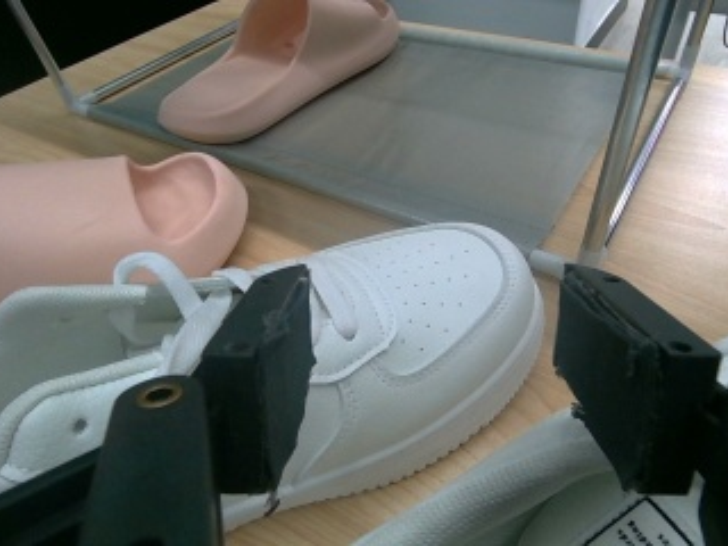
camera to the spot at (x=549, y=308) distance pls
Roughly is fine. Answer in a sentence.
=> In this image, the depth of the spot at (x=549, y=308) is roughly 25 centimetres.
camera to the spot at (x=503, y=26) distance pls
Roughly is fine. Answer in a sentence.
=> In this image, the depth of the spot at (x=503, y=26) is roughly 169 centimetres.
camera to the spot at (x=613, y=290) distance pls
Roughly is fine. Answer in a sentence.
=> In this image, the depth of the spot at (x=613, y=290) is roughly 9 centimetres.
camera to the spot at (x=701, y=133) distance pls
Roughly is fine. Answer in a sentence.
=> In this image, the depth of the spot at (x=701, y=133) is roughly 34 centimetres.
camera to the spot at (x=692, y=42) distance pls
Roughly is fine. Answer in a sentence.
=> In this image, the depth of the spot at (x=692, y=42) is roughly 37 centimetres.
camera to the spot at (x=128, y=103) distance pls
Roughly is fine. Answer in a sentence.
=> In this image, the depth of the spot at (x=128, y=103) is roughly 48 centimetres.
